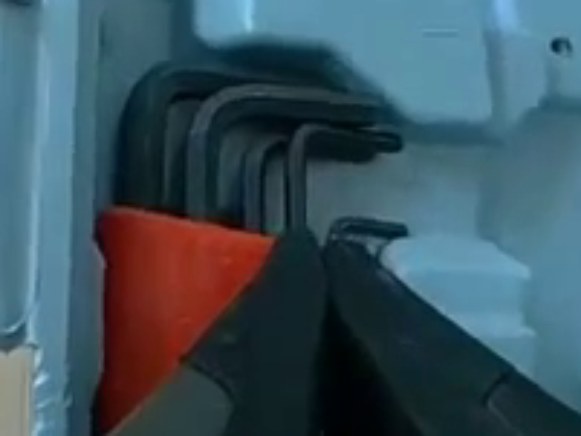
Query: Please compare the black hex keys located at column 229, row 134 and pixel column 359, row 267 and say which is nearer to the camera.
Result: pixel column 359, row 267
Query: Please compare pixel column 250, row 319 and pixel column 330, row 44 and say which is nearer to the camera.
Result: pixel column 250, row 319
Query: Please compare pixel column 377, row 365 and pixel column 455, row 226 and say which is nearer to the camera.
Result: pixel column 377, row 365
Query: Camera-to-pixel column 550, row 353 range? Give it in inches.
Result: 5.6
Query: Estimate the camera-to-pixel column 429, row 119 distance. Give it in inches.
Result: 5.3
